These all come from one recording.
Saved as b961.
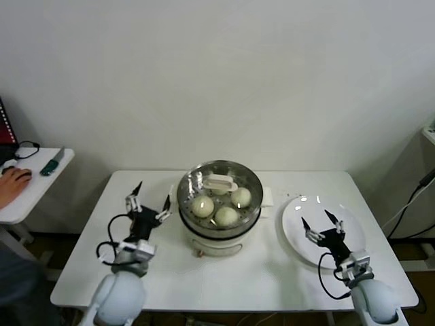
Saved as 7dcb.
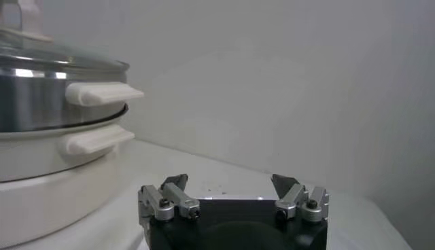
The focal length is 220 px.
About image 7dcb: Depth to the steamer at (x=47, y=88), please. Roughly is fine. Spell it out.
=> Two hundred twenty-six millimetres.
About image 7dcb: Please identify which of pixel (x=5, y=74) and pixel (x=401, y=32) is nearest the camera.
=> Pixel (x=5, y=74).
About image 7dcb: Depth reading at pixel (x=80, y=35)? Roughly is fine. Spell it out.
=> Six hundred twenty millimetres.
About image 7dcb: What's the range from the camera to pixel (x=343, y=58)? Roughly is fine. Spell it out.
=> Four hundred sixty millimetres.
